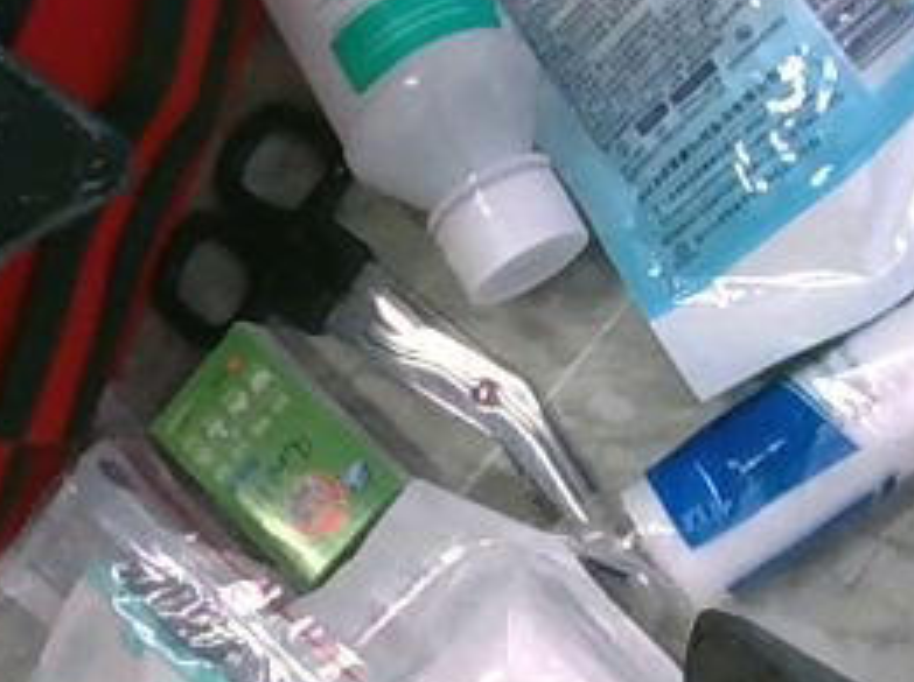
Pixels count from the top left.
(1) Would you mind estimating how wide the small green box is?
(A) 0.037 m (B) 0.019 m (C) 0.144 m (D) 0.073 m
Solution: A
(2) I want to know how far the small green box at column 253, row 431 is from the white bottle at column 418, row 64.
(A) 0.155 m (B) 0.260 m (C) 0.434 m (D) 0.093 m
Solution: D
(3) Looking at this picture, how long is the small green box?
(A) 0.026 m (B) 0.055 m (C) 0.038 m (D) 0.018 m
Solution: B
